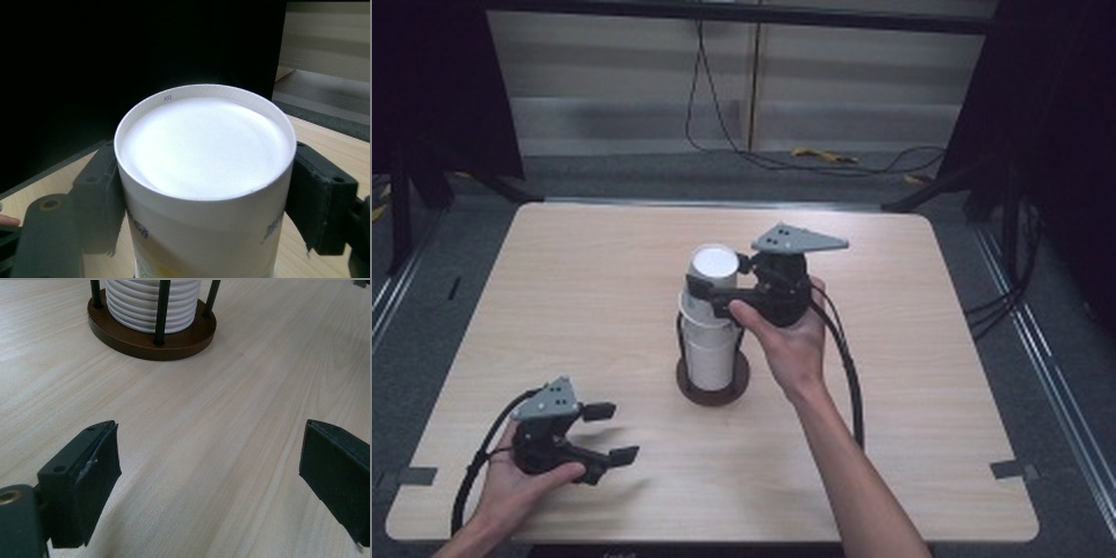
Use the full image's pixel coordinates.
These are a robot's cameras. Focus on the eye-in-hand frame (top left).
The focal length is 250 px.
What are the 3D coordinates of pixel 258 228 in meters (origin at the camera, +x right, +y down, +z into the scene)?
(0.021, 0.025, 0.071)

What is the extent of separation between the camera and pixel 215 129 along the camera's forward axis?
0.278 ft

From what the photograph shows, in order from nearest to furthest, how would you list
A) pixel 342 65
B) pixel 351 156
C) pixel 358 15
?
pixel 351 156 < pixel 358 15 < pixel 342 65

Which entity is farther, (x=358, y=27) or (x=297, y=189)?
(x=358, y=27)

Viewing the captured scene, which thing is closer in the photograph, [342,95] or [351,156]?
[351,156]

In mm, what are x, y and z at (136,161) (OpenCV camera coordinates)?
(-15, 7, 76)

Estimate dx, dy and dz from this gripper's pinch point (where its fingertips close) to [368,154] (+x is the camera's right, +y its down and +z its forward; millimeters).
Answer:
(270, 17, 269)

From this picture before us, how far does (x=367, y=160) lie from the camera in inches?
14.65

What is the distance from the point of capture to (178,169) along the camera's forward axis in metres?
0.074

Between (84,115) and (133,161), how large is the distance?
0.554m

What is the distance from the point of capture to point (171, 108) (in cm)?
9.3

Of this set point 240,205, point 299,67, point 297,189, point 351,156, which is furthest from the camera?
point 299,67

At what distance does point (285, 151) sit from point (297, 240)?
26.0 cm

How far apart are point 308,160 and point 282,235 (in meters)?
0.251

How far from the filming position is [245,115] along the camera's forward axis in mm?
88

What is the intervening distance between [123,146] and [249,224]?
0.044 meters

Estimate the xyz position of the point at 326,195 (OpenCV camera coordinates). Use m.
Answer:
(0.040, 0.016, 0.072)

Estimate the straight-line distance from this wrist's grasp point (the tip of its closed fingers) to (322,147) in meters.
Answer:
0.365

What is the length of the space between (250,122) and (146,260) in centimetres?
5.8

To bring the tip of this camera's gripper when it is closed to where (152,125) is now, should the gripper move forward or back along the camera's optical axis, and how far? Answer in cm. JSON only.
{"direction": "back", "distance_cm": 2.5}

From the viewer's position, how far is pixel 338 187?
0.229ft

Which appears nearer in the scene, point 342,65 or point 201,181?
point 201,181

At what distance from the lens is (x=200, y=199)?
6.1 centimetres

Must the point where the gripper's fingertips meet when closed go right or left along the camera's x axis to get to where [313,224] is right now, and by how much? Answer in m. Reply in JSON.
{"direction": "right", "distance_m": 0.033}

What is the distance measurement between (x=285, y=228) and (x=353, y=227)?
0.845ft

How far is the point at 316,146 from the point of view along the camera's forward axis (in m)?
0.411

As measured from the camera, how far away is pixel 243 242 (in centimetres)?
7.1
